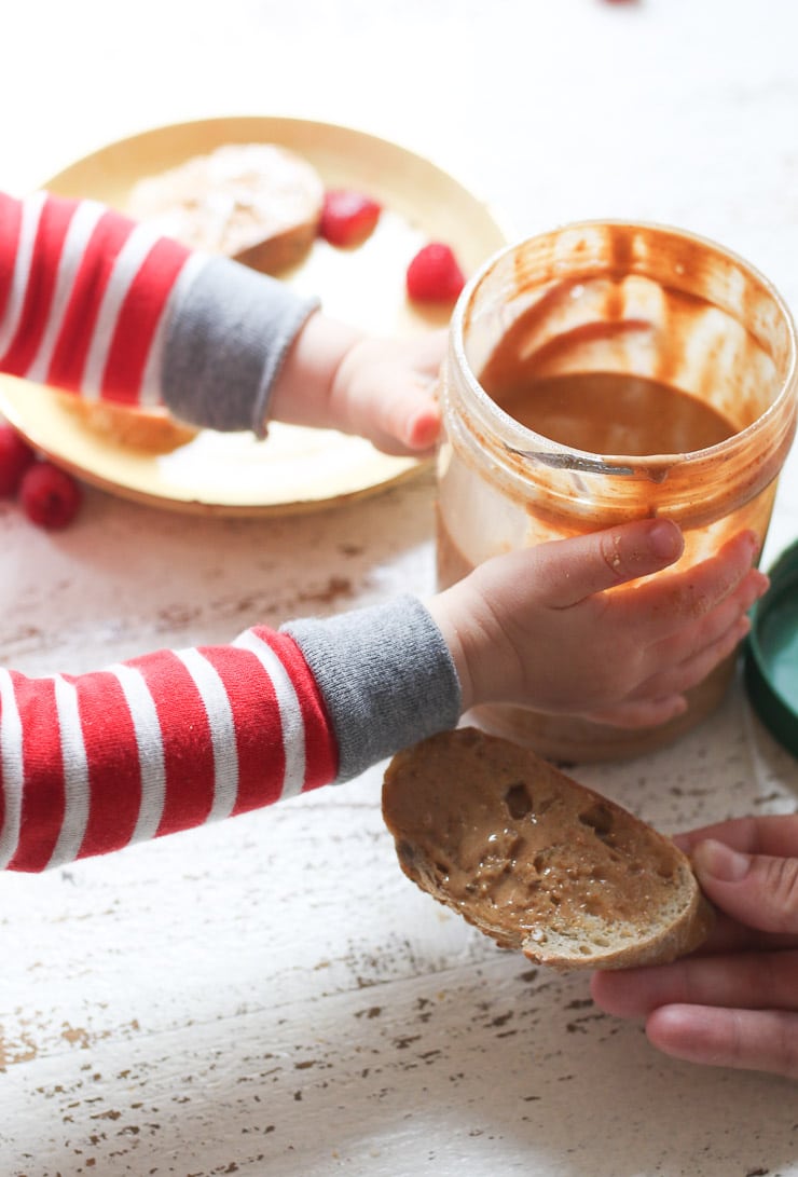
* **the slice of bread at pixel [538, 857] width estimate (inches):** 2.0
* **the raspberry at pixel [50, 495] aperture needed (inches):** 0.8
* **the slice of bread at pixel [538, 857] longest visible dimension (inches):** 4.0
